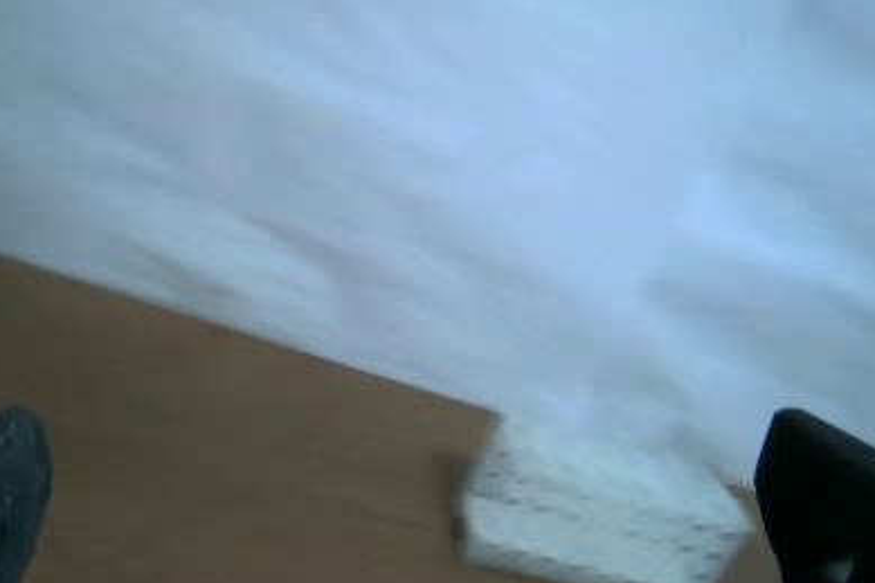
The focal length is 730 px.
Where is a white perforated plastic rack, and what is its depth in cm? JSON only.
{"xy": [597, 514], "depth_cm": 49.7}
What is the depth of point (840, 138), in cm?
61.0
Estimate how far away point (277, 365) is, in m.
0.636
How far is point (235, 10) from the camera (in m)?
0.573
